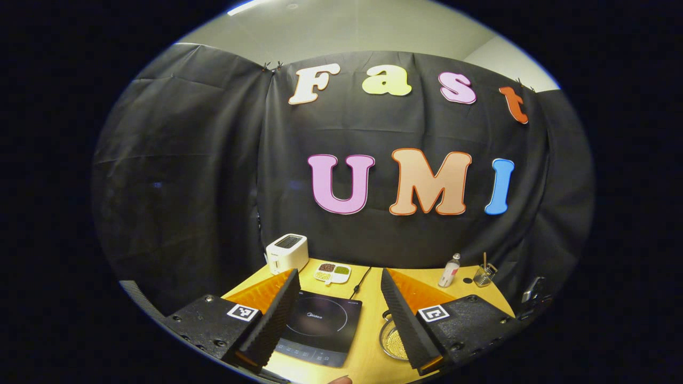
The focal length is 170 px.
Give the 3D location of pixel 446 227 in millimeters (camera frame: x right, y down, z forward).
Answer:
(461, 160, 636)

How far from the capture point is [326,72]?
2.112ft

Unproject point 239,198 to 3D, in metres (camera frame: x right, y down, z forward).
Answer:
(-0.512, 0.016, 0.743)

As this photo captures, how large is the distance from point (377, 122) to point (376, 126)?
20 millimetres

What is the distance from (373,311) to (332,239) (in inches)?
16.95

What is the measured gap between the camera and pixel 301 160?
0.751m

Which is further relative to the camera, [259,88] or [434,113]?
[259,88]

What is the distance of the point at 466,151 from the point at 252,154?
1015 millimetres

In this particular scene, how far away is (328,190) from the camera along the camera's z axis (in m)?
0.742

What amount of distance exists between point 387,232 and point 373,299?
33.1 cm

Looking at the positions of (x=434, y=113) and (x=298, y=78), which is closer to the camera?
(x=434, y=113)

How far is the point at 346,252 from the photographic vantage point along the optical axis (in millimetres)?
788

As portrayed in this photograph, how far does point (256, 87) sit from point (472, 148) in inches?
45.56

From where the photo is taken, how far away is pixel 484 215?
573 mm

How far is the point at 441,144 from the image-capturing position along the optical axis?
577mm

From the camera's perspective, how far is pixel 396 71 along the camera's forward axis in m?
0.554

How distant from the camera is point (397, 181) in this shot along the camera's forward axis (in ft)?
2.153

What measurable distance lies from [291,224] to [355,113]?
676mm

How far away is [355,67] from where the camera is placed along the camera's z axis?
23.78 inches

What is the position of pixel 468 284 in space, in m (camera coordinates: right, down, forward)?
(0.577, 0.461, 0.509)

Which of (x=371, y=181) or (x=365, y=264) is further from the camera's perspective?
(x=365, y=264)
